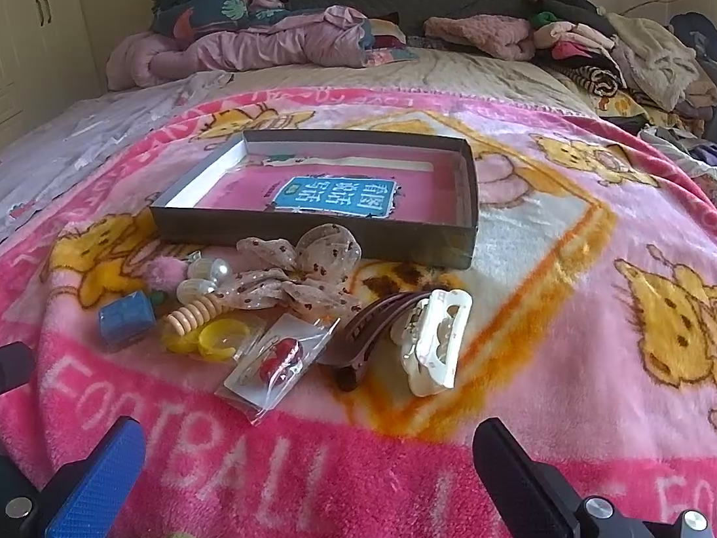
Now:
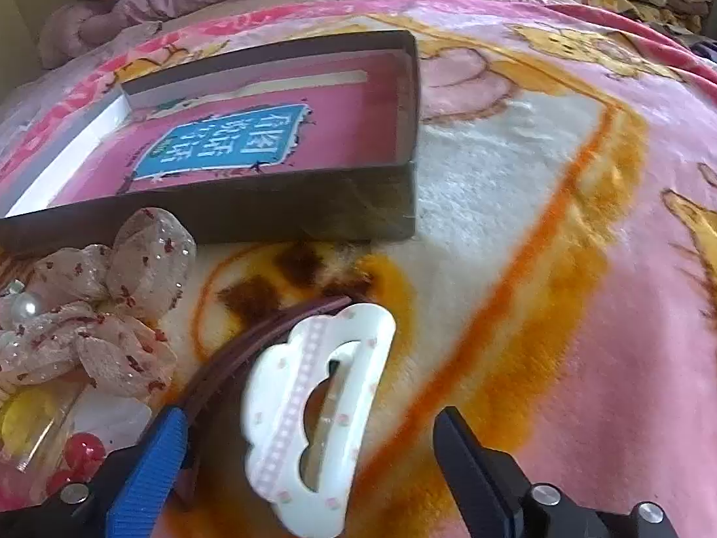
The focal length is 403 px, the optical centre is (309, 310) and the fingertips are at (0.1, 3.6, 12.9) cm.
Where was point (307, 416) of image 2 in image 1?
[438, 332]
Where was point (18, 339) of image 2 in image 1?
[213, 286]
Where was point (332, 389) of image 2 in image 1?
[449, 323]
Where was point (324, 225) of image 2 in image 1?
[422, 255]
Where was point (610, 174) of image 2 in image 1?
[582, 247]
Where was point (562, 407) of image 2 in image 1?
[547, 348]
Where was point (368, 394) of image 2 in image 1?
[462, 328]
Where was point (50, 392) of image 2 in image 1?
[247, 320]
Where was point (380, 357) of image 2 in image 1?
[467, 313]
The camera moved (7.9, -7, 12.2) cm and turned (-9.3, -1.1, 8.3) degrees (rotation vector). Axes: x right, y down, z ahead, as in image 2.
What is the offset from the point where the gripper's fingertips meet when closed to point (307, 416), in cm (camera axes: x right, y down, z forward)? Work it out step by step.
In image 1: (438, 332)
Lens distortion: small
Corrected for the turn = (438, 332) rotated by (9.3, 1.1, -8.3) degrees = (445, 247)
Disparity in y = 247 - 416 = -169 px
Pixels from centre = 247 - 310 = -63 px
Depth = (focal length · move down - pixels from centre · move ahead) / disparity = (403 · (-7) - (-63) · 12.2) / (-169) = (-2821 - (-768.6)) / (-169) = -2052.4 / (-169) = 12.1 cm
Right of the camera = (x - centre x) · depth / focal length = (307 - 309) · 12.1 / 403 = -0.1 cm
Down from the camera = (y - centre y) · depth / focal length = (416 - 310) · 12.1 / 403 = 3.2 cm
Offset = (right, down, depth) - fingertips = (-0.1, 3.2, 12.1) - (0.1, 3.6, 12.9) = (-0.2, -0.4, -0.8) cm
Between the fingers? yes
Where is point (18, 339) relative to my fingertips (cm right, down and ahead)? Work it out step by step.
In image 1: (213, 286)
Lens distortion: too large to triangulate
Depth ≈ 14.5 cm
Right of the camera ≈ -13.0 cm
Down from the camera ≈ 1.3 cm
Offset = (right, down, depth) - fingertips = (-13.0, 1.3, 14.5) - (0.1, 3.6, 12.9) = (-13.1, -2.3, 1.6) cm
Between the fingers? no
